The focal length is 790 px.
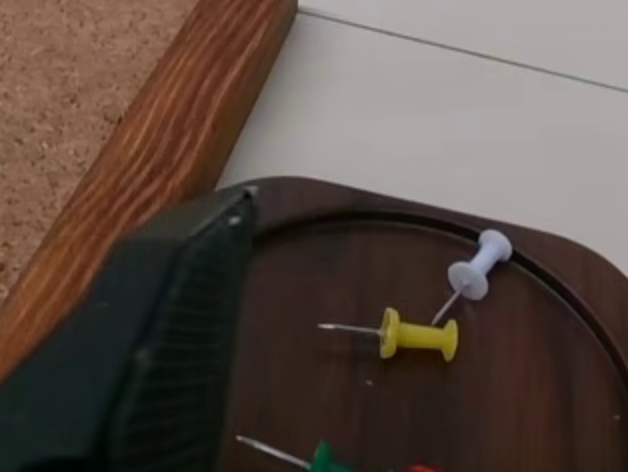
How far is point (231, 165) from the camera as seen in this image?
177 millimetres

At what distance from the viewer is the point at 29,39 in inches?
6.86

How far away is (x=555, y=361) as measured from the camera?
145mm

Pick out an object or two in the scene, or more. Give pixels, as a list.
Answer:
- tray (573,401)

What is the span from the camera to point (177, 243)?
0.256 feet

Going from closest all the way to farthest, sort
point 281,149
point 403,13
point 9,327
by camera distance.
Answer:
point 9,327 → point 281,149 → point 403,13

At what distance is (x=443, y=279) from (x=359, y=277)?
1.7 centimetres

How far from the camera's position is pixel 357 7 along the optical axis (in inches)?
8.70

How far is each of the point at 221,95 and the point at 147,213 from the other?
34mm

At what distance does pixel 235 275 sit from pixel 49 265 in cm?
5.5

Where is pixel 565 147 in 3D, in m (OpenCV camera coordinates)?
(0.064, -0.022, 0.195)

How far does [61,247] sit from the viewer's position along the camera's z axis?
0.140 metres

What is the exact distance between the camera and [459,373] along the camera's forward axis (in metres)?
0.144

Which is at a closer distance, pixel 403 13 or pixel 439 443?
pixel 439 443

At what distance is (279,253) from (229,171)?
0.107ft

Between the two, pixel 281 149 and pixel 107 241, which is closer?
pixel 107 241

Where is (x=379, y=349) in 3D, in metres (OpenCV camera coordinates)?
(0.012, 0.020, 0.145)

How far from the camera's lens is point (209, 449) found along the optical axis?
84 millimetres
